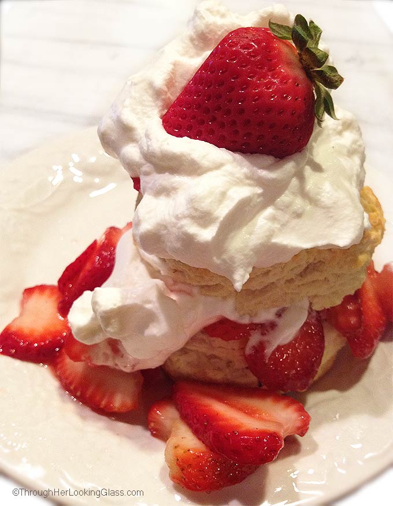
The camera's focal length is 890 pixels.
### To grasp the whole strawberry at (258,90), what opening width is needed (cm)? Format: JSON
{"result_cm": 3.5}

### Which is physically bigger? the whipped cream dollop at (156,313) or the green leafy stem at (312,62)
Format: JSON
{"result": "whipped cream dollop"}

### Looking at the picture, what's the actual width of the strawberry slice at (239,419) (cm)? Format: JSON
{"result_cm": 2.2}

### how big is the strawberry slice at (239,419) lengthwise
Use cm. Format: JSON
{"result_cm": 3.9}

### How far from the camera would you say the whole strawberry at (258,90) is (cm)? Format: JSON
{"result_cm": 22.7}

